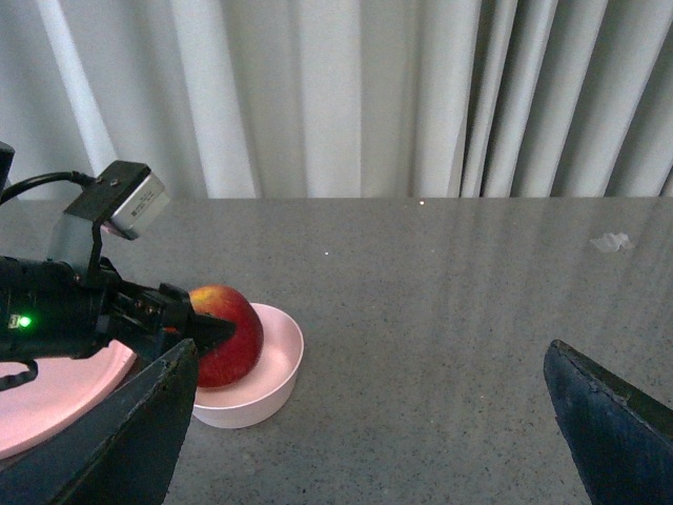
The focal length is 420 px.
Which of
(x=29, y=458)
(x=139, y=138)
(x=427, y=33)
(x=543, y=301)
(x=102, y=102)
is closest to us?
(x=29, y=458)

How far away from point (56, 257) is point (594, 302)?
1.716 feet

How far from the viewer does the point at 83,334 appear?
251 millimetres

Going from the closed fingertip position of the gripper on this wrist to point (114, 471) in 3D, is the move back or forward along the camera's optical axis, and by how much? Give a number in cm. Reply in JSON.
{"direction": "back", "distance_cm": 3.2}

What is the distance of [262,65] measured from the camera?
625mm

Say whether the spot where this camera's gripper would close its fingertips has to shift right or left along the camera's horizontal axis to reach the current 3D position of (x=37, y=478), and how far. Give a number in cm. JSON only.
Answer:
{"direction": "left", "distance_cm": 5.1}

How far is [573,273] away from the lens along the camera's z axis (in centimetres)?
52.9

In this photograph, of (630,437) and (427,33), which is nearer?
(630,437)

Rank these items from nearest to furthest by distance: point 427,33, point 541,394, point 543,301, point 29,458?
point 29,458, point 541,394, point 543,301, point 427,33

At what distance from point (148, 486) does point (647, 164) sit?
0.835 metres

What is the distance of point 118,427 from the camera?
7.0 centimetres

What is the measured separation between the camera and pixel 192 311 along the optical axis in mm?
311

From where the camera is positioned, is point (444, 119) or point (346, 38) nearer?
point (346, 38)

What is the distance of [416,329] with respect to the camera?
44.3cm

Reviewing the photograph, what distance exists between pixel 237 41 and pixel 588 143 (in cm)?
56.4

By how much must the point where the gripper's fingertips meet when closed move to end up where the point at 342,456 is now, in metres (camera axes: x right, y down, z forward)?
(-0.004, 0.132, 0.225)

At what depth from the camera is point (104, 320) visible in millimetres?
261

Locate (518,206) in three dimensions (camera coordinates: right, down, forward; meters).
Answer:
(0.304, -0.085, 0.698)

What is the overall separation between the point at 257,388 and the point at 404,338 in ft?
0.512

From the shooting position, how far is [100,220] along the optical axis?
9.66 inches

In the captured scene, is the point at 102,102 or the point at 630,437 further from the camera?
the point at 102,102

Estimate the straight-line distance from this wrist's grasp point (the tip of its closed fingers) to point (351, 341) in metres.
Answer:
0.337

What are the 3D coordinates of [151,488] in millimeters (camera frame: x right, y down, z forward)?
(-36, 45, 81)

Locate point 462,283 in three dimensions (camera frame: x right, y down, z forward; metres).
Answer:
(0.153, 0.032, 0.512)

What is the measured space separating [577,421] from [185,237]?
60.1cm

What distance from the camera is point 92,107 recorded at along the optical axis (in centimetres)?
63.2

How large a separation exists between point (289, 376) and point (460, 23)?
0.499 meters
